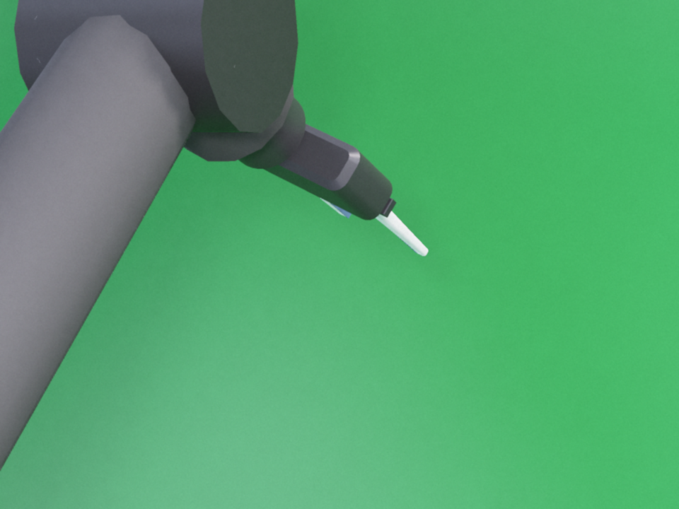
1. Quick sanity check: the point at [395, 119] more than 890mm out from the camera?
Yes.
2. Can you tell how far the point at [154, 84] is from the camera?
570mm.
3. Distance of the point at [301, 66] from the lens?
1363mm.
